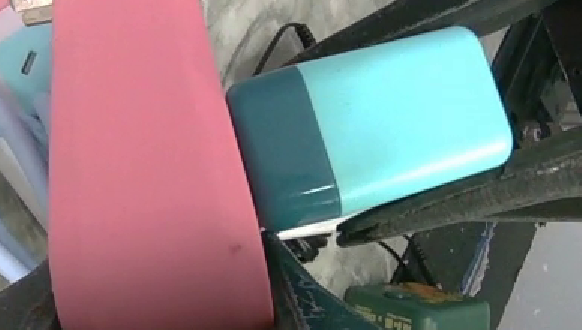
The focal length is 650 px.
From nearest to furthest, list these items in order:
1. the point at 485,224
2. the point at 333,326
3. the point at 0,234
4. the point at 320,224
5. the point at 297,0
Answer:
the point at 333,326, the point at 320,224, the point at 0,234, the point at 297,0, the point at 485,224

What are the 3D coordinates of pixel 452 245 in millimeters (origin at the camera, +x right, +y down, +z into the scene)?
(98, 50, 416)

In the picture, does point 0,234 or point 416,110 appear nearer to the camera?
point 416,110

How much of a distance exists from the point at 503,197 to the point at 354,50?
37 mm

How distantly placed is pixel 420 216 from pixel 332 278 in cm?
22.8

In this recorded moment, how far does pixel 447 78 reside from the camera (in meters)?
0.11

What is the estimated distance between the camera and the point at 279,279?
11.0cm

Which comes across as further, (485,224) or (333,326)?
(485,224)

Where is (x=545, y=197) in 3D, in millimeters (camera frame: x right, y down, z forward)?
(44, 6, 119)

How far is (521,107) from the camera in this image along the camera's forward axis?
445 millimetres

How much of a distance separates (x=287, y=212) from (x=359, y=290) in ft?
0.84

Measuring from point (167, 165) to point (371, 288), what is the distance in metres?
0.27

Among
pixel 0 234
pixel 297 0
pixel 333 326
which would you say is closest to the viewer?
pixel 333 326

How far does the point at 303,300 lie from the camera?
9.9cm

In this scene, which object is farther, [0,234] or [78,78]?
[0,234]

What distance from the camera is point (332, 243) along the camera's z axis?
34.5 centimetres

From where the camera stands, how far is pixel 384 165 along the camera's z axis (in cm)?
10.7

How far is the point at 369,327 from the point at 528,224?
0.41 meters

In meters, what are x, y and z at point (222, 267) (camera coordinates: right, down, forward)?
(-0.010, 0.014, 0.088)

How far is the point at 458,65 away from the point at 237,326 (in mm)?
56

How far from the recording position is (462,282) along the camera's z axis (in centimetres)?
42.4

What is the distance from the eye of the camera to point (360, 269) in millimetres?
363

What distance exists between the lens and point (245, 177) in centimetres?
9.7
